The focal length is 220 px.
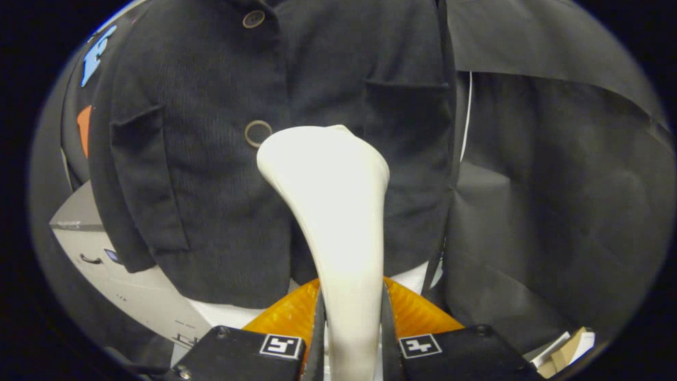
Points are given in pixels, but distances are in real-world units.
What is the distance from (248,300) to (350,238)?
0.517 ft

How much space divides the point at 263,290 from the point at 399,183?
6.68 inches

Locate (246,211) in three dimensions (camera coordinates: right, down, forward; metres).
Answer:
(-0.076, 0.020, 0.169)

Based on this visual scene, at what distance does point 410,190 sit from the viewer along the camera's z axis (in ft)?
0.615

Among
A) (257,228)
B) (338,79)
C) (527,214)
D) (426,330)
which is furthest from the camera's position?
(527,214)

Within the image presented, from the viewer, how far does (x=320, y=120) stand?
0.161 m

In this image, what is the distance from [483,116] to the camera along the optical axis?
572 millimetres

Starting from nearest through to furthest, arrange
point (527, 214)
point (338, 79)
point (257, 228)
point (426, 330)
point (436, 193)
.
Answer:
1. point (426, 330)
2. point (338, 79)
3. point (257, 228)
4. point (436, 193)
5. point (527, 214)

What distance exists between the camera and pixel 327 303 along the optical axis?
106 mm

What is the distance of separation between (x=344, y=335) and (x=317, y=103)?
17.7cm

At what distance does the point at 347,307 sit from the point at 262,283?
0.109m

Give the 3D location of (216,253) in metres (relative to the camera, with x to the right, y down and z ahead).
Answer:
(-0.115, 0.066, 0.173)

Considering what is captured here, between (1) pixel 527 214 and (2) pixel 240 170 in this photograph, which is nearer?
(2) pixel 240 170

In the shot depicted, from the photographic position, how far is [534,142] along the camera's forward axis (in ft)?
1.334

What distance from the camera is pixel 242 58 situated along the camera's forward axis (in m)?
0.122

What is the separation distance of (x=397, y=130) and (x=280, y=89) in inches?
3.93

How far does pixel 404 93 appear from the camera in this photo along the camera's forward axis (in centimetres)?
15.6

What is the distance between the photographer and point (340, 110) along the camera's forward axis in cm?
16.1

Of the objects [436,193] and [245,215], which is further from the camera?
[436,193]

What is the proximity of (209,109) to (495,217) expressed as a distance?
78.5 centimetres

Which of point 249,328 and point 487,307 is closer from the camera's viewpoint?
point 249,328

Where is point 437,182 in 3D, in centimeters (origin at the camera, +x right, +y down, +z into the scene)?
(9.8, -0.9, 20.2)

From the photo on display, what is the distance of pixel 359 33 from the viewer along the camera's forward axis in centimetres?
13.4
